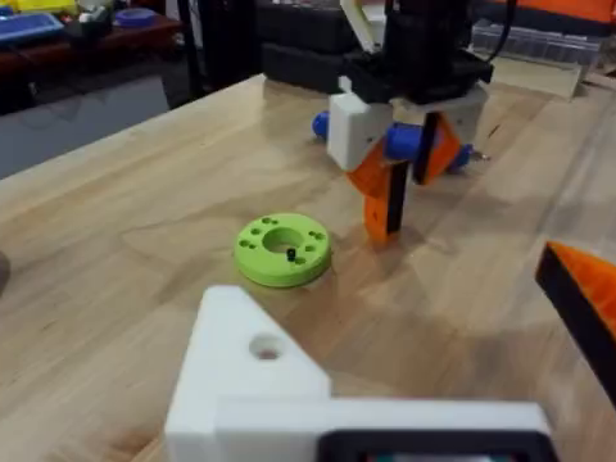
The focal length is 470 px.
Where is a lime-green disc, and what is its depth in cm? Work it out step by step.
Position in the image: (277, 232)
Endpoints: (234, 250), (330, 250)
Apparent span = 330 - 234 = 96 px
True span ≈ 8.7 cm
Distance from the camera = focal length · true span / apparent span = 470 · 8.7 / 96 = 42.6 cm
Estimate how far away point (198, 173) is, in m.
0.562
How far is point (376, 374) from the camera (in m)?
0.341
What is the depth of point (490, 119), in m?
0.689
